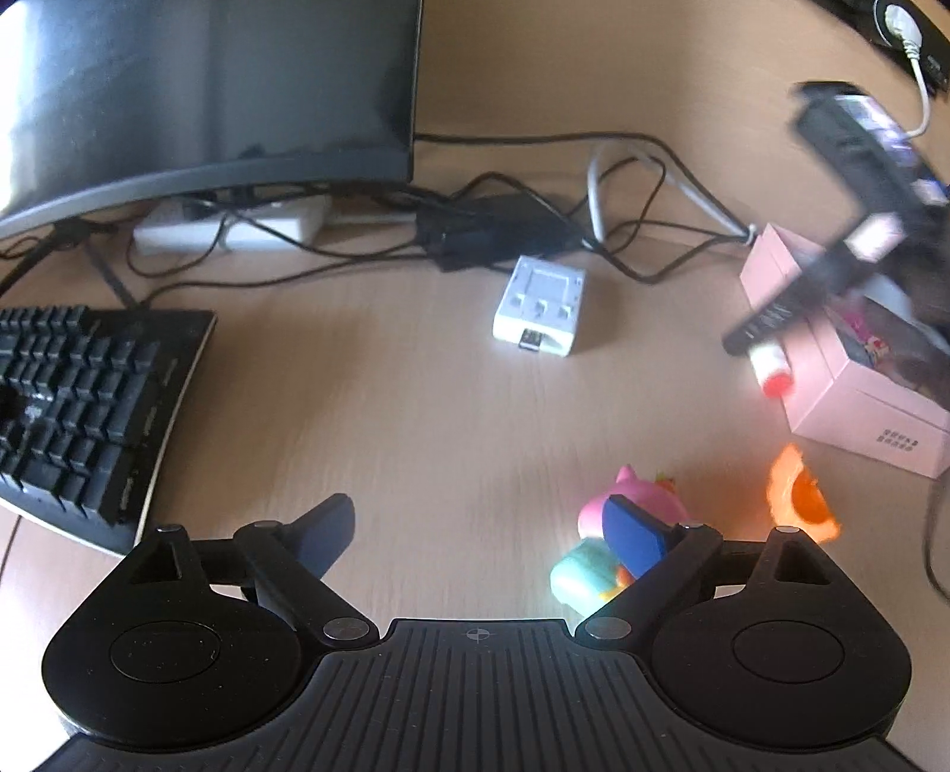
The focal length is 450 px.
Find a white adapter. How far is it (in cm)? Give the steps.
Position in the image: (539, 309)
Edge pixels: (503, 296), (578, 315)
Size in the image = √((578 − 503)² + (315 − 296)²) = 77 px
Real size ≈ 4.6 cm
Depth = focal length × real size ÷ size in the image = 450 × 4.6 ÷ 77 = 26.9 cm
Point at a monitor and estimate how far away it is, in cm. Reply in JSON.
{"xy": [242, 73], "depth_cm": 15.9}
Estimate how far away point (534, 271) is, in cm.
28.3
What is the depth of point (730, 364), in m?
0.274
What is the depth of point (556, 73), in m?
0.271
